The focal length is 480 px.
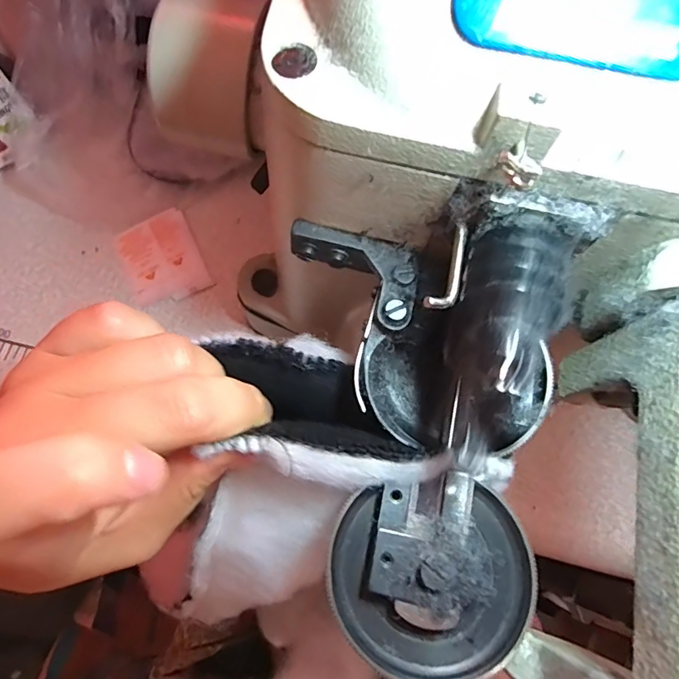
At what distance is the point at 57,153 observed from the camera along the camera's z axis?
0.306 meters

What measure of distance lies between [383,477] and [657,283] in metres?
0.086

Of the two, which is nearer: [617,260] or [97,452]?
[97,452]

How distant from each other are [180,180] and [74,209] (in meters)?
0.074

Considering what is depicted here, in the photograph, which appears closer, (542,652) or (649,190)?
(649,190)

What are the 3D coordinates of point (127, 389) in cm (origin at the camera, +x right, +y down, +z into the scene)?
(-5.6, 1.3, 12.2)

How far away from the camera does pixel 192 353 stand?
0.446ft

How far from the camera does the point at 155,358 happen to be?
128mm

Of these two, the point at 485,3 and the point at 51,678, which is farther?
the point at 51,678

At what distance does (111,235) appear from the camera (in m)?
0.313

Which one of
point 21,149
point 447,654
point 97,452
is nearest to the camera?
point 97,452

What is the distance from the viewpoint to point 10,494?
7.6cm

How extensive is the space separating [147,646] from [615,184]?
44.8 centimetres

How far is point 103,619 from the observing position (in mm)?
402

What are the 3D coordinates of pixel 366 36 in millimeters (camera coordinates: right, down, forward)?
(5, -65, 103)

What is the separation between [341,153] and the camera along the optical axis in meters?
0.115

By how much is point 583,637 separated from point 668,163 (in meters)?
0.730

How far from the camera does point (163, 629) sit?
386 mm

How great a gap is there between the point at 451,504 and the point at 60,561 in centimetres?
11.6

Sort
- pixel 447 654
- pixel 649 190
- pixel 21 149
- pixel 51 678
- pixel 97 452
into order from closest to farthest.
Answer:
1. pixel 97 452
2. pixel 649 190
3. pixel 447 654
4. pixel 21 149
5. pixel 51 678

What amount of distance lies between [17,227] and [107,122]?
0.311 feet

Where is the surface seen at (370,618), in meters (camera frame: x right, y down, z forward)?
(0.008, 0.079, 0.136)

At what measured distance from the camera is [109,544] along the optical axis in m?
0.145
